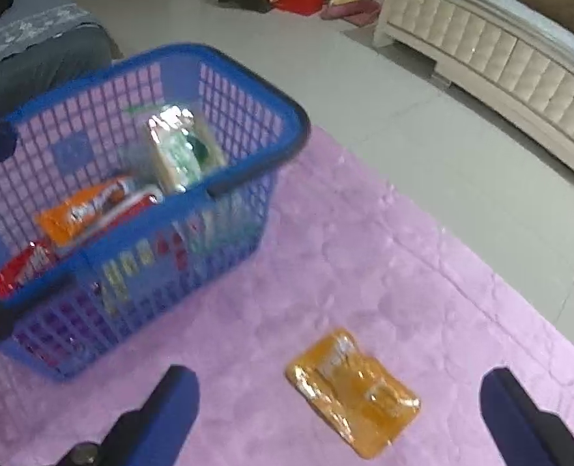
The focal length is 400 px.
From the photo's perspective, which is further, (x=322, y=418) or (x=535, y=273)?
(x=535, y=273)

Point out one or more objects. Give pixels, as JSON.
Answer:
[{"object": "blue plastic basket", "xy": [266, 185]}]

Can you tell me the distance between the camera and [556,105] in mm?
1001

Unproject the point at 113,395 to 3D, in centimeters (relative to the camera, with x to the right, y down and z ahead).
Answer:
(-11.8, 10.4, 23.2)

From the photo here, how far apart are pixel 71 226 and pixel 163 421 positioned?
198 mm

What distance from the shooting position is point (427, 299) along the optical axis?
0.953 feet

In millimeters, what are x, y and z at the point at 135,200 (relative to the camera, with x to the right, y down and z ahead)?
(-102, -23, 255)

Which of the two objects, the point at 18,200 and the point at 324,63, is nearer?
the point at 18,200

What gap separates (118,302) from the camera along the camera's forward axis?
219 mm

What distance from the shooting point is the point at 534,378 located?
251mm

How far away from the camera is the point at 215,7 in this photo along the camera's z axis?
157.0 cm

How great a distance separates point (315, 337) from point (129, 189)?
0.536 feet

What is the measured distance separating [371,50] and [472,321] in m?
1.348

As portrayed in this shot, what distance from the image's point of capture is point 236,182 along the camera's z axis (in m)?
0.196

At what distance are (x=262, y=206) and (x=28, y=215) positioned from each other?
0.621 feet

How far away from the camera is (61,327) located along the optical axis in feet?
0.620

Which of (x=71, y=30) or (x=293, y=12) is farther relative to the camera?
(x=293, y=12)

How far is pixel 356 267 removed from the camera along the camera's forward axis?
304mm
